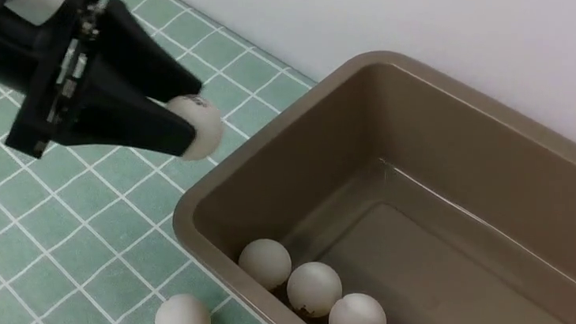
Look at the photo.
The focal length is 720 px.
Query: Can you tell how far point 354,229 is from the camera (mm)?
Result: 591 mm
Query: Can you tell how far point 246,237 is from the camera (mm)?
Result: 567 mm
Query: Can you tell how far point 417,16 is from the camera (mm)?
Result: 536 mm
